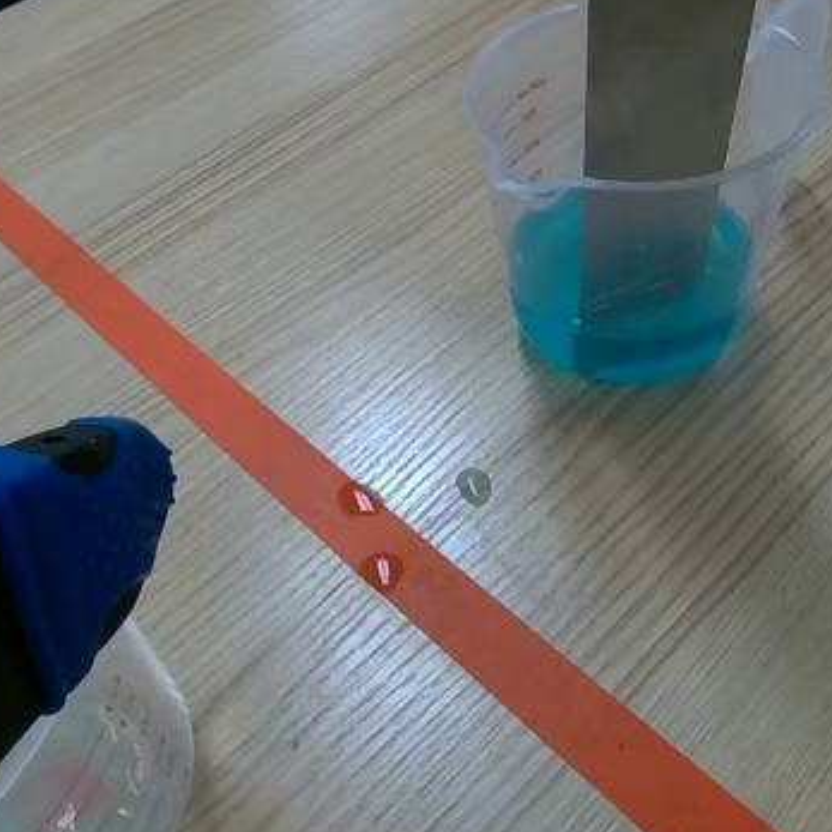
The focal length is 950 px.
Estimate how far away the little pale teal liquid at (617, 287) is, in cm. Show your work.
True span ≈ 6.8 cm
Opposite edges: (512, 276), (746, 302)
Apparent span = √((746 − 512)² + (302 − 276)²) = 235 px
Depth = focal length × true span / apparent span = 950 × 6.8 / 235 = 27.5 cm
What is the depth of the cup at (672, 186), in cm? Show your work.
True span ≈ 7.6 cm
Opposite edges: (492, 199), (788, 179)
Apparent span = √((788 − 492)² + (199 − 179)²) = 297 px
Depth = focal length × true span / apparent span = 950 × 7.6 / 297 = 24.3 cm
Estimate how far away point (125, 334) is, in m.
0.329
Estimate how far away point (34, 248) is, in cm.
36.4
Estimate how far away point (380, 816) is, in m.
0.219
